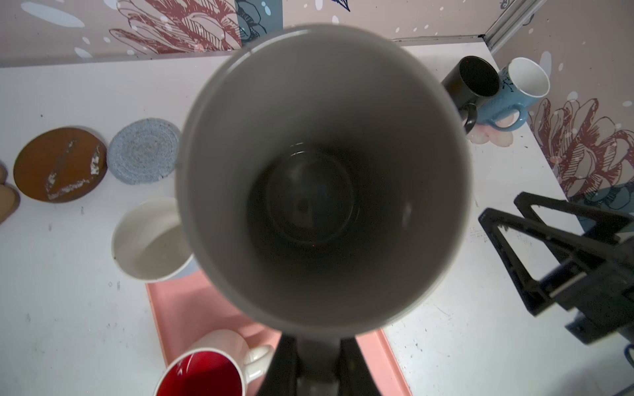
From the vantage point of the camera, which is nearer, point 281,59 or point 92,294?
point 281,59

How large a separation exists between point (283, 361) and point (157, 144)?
402 mm

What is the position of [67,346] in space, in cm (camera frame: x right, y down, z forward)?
(-30.7, 17.8, 27.6)

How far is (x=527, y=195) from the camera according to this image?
248 mm

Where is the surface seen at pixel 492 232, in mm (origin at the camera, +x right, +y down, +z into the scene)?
(158, 33, 199)

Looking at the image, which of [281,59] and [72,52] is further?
[72,52]

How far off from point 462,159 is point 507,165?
54.2 centimetres

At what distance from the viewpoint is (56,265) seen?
0.298 metres

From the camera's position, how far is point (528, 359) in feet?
1.179

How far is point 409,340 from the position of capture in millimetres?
339

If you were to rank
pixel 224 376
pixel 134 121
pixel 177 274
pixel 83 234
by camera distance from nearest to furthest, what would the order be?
pixel 177 274 < pixel 224 376 < pixel 83 234 < pixel 134 121

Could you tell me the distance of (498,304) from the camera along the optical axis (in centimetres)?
37.8

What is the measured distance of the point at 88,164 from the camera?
32.9 centimetres

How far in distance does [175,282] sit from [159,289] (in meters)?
0.020

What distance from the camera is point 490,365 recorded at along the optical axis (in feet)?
1.141

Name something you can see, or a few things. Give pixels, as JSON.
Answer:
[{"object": "grey cup", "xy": [322, 178]}]

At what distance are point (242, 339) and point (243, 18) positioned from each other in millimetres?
513

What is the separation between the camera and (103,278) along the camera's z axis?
0.302m
